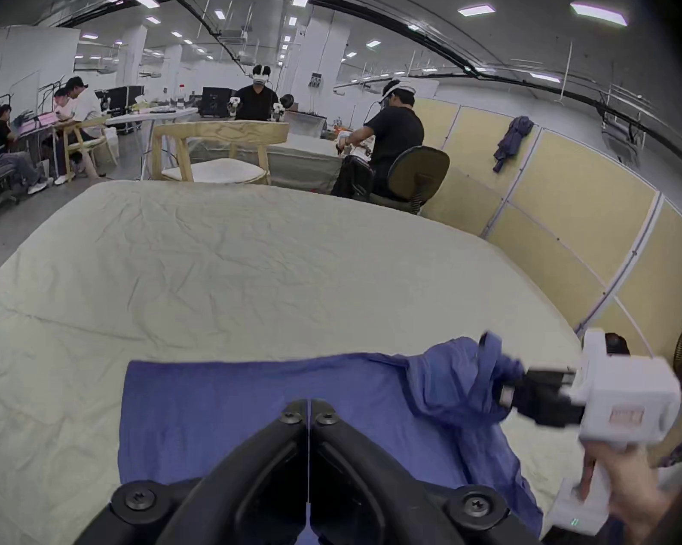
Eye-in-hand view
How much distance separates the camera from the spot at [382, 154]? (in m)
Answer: 1.423 meters.
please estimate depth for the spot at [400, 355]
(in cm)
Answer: 38.9 centimeters.
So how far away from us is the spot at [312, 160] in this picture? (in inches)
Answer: 68.2 inches.
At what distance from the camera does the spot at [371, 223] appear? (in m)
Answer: 0.817 meters.
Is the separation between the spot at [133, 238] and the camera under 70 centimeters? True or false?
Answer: True.
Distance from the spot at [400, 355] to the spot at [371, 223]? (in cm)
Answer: 52.5 centimeters.
